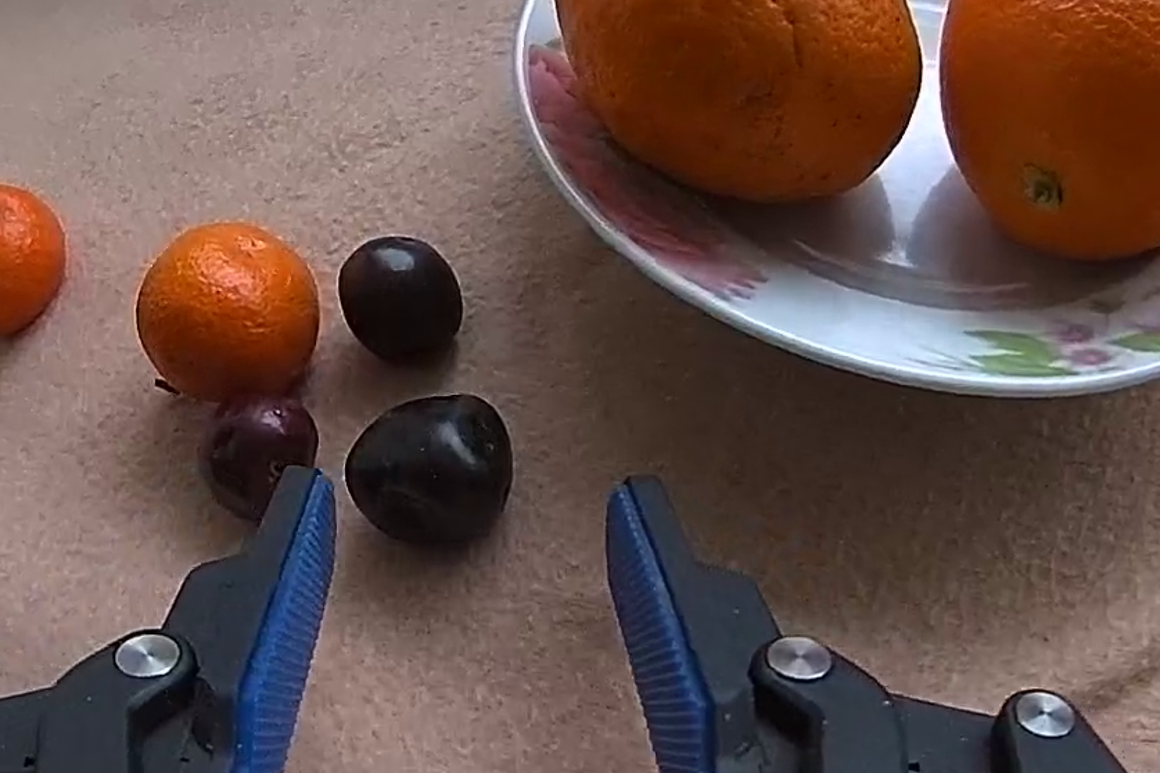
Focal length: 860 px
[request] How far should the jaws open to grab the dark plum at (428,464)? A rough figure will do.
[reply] approximately 3 cm
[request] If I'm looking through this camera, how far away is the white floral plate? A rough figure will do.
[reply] approximately 14 cm
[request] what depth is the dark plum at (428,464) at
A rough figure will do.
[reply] approximately 13 cm
